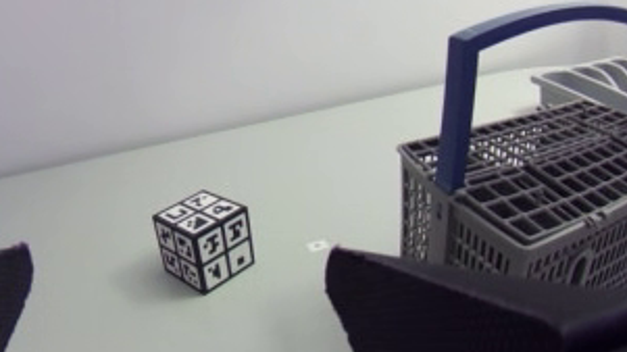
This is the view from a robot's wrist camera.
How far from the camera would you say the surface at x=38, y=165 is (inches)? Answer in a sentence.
The surface at x=38, y=165 is at a depth of 27.0 in.
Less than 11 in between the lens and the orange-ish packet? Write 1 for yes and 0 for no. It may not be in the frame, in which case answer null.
null
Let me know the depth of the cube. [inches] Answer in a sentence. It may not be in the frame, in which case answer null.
In camera coordinates, the cube has a depth of 14.8 in.
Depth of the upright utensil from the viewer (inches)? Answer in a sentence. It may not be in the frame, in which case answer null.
null
